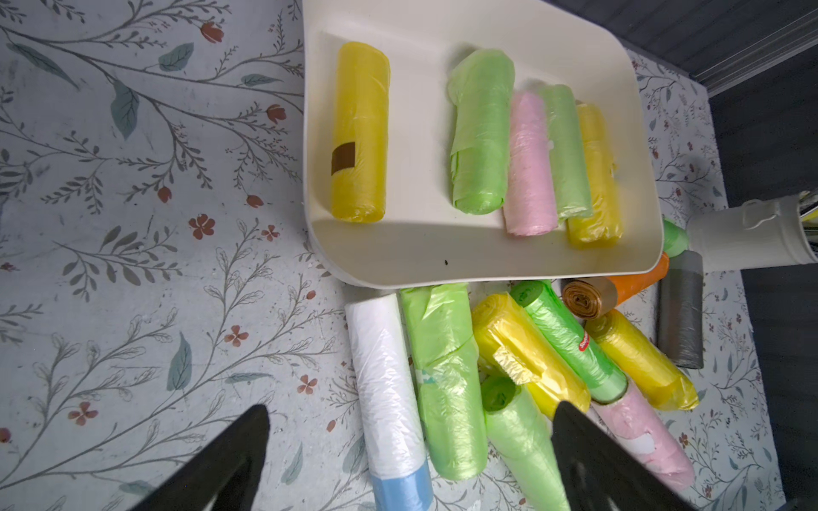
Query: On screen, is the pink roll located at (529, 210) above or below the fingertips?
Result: The pink roll located at (529, 210) appears above the fingertips in the image.
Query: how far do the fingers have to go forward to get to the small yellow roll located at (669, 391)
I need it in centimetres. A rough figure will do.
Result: 16 cm or so.
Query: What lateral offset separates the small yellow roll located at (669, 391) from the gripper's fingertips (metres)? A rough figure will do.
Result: Close to 0.29 m to the right.
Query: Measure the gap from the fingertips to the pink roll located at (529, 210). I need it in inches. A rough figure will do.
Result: Something like 9 in.
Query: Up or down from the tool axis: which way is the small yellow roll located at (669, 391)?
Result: Move down.
